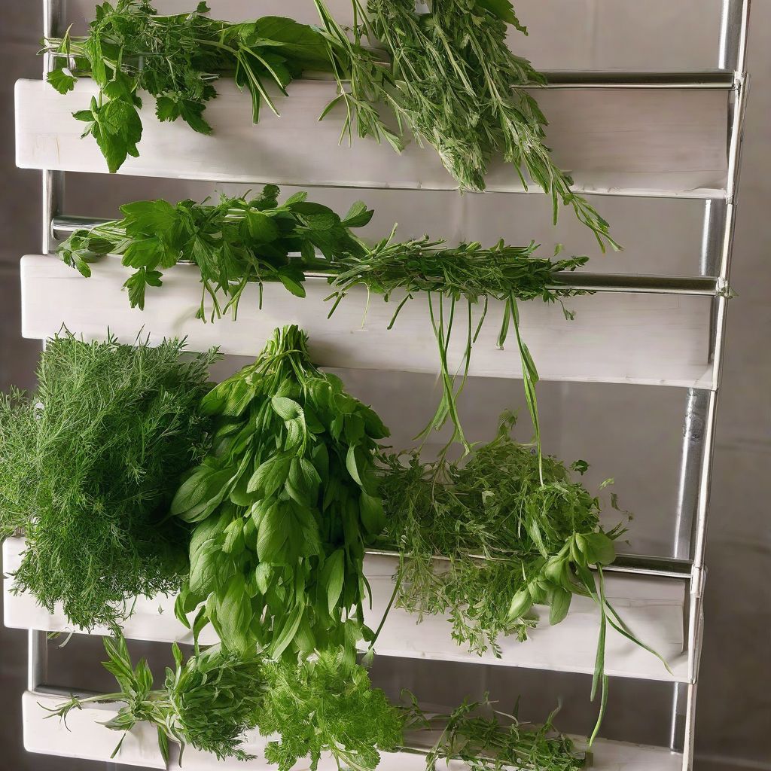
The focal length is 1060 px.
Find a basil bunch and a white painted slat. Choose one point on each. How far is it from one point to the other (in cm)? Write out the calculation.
Basil bunch: pixel (282, 508), depth ≈ 83.7 cm
White painted slat: pixel (313, 150), depth ≈ 94.1 cm
Gap across the image ≈ 30.7 cm
Depth gap = 94.1 - 83.7 = 10.4 cm
Straight-line distance = √(gap across the image² + depth gap²) = √(30.7² + 10.4²) = 32.4 cm
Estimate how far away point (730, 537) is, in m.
1.102
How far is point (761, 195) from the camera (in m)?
1.052
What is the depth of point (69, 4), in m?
0.966
